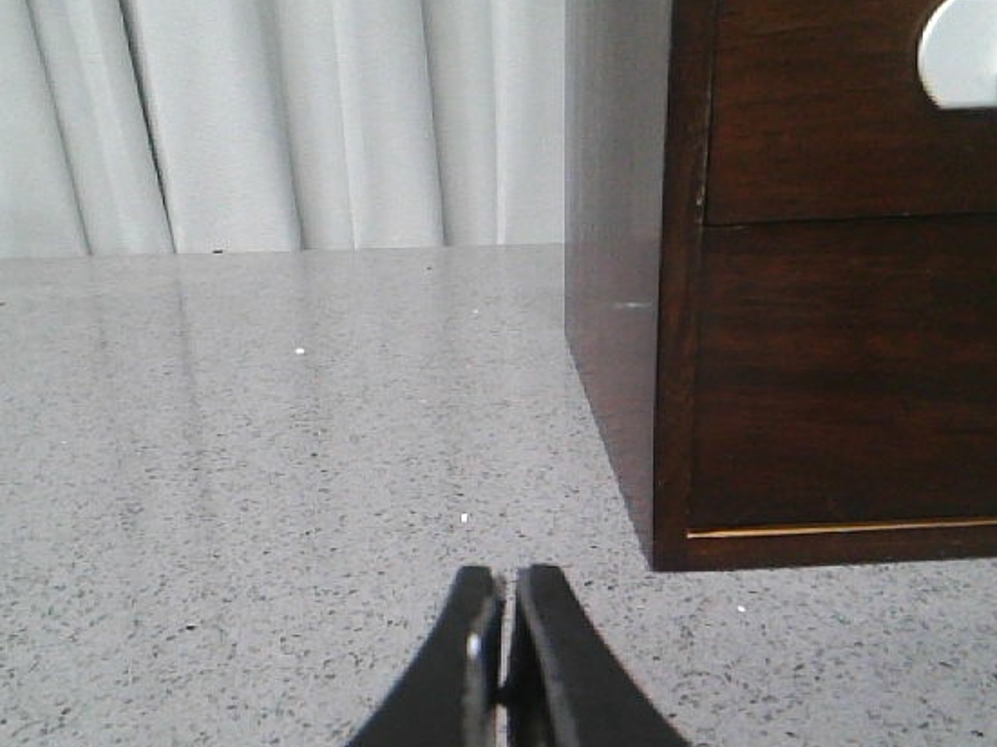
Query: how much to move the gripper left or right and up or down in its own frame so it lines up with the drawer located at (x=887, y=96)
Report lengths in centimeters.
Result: Right by 10.8 cm and up by 5.7 cm
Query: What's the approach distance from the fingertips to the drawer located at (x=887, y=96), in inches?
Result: About 6.3 in
